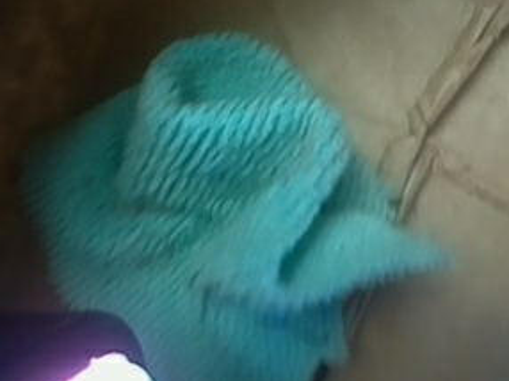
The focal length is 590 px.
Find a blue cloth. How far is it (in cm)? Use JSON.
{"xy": [219, 225], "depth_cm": 11.6}
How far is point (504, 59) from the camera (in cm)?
13.6
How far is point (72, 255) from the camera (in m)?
0.124
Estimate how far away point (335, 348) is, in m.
0.123
